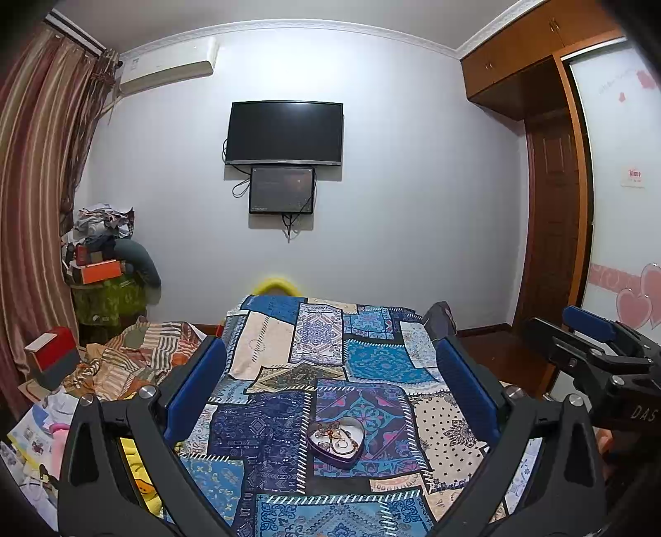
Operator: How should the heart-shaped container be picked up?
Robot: Grip it gently by its outer sides and keep it level so the things inside don't spill out.
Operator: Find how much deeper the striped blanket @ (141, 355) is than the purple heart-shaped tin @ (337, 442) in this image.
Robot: With the purple heart-shaped tin @ (337, 442) set to zero depth, the striped blanket @ (141, 355) sits at 44 cm.
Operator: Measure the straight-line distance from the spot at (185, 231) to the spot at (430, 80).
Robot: The Euclidean distance from the spot at (185, 231) to the spot at (430, 80) measures 215 cm.
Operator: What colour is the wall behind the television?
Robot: The wall is white.
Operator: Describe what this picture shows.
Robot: A bedroom seen from between gripper jaws, with a bed in front, a screen on the far wall, curtains on the left and a wooden door on the right.
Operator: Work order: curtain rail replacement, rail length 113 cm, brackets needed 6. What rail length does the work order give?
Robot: 113 cm
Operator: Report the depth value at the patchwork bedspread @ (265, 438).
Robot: The depth of the patchwork bedspread @ (265, 438) is 36 cm.
